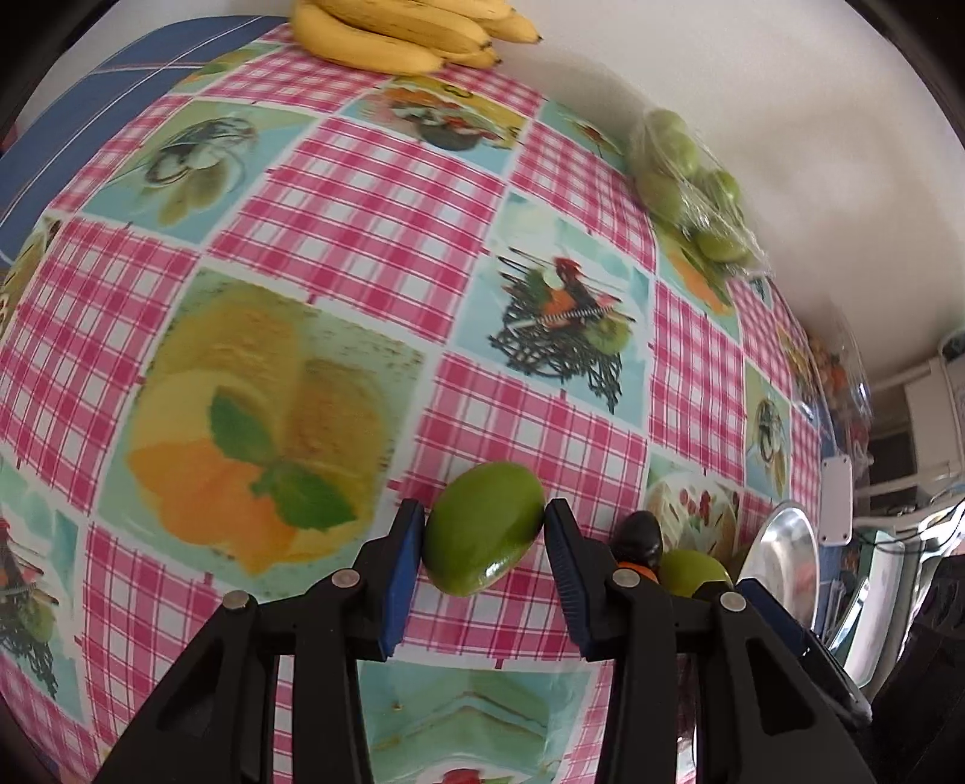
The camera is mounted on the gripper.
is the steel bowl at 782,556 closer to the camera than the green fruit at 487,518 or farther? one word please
farther
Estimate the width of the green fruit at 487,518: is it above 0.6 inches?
yes
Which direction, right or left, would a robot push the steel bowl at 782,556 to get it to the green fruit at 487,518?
left
